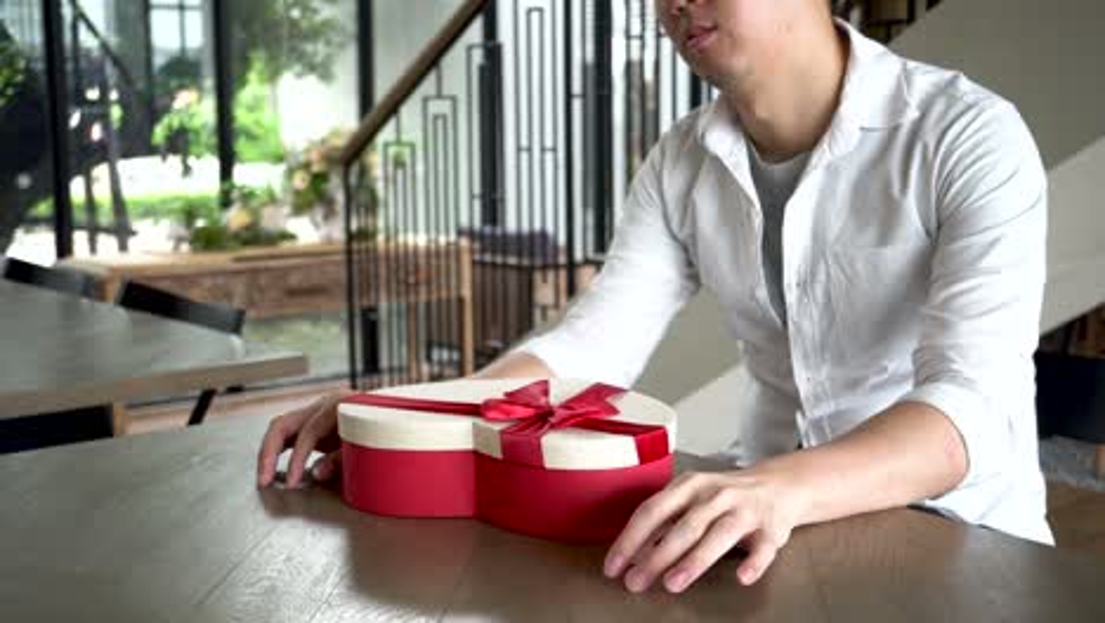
[request] Work out how far the shirt cuff seen at (570, 359) is from the camera's viewpoint. Answer in metres. Number only.
[reply] 2.10
[request] The shirt sleeve seen at (983, 286) vs the cream colored box lid, which is nearer the lens?
[reply] cream colored box lid
[request] Out of the white button-up shirt and the heart-shaped gift box seen at (508, 454), which one is the farther away?
[reply] white button-up shirt
